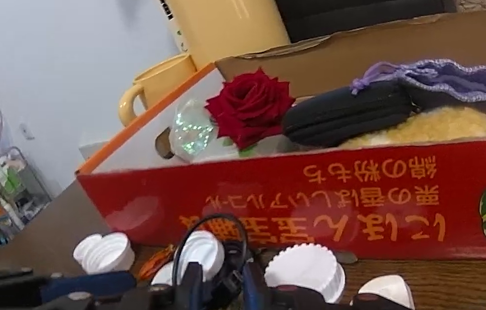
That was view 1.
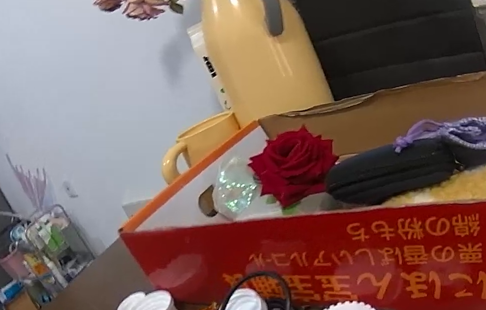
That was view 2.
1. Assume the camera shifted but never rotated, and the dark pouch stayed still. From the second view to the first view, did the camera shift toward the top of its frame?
no
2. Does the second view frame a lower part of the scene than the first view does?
no
